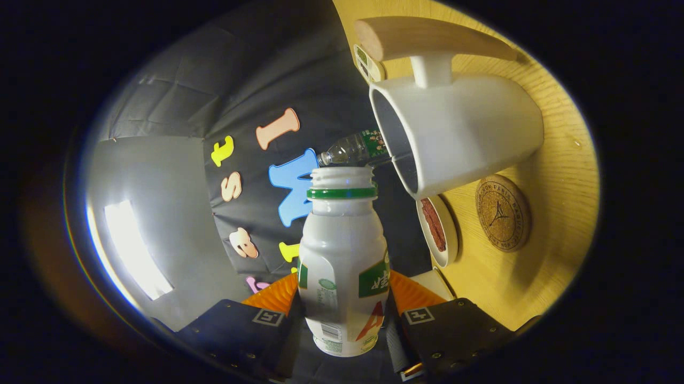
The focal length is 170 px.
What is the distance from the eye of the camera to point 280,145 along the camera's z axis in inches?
31.50

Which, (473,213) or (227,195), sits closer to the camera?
(473,213)

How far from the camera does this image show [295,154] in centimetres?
79.0

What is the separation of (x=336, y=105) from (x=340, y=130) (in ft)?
0.501

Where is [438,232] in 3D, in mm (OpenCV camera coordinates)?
(167, 72, 286)

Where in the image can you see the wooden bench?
(556, 160)

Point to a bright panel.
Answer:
(131, 250)

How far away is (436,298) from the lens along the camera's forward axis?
2.97 inches

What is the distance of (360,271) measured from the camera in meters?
0.080

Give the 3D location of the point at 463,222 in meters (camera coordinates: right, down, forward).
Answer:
(0.172, 0.041, 0.218)

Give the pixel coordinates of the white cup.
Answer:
(470, 133)

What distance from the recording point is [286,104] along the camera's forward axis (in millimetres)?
745

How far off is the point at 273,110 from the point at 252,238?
84.3 centimetres

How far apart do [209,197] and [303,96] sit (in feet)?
3.235

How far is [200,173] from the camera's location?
0.945 metres

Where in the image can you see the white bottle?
(343, 261)

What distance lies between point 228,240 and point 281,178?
2.205ft

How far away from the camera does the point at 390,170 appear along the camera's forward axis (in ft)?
2.276

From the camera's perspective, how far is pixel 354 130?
2.354ft

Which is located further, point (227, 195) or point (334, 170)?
point (227, 195)

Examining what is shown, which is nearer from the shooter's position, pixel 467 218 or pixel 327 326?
pixel 327 326
